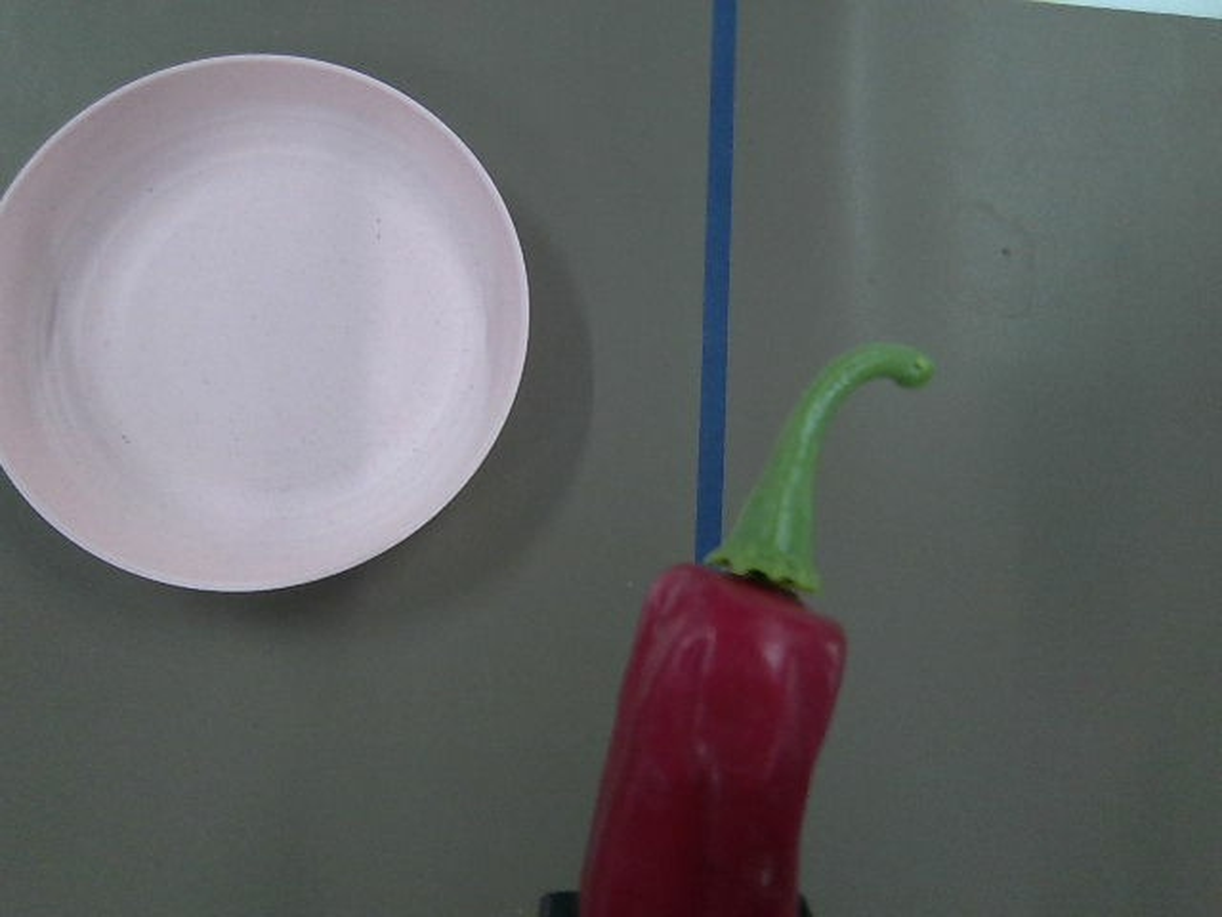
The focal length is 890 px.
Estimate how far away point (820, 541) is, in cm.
34.4
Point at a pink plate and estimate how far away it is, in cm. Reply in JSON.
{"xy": [260, 316], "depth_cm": 34.3}
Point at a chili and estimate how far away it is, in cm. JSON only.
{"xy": [716, 744], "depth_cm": 11.9}
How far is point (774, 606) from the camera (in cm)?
12.5
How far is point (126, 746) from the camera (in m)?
0.321
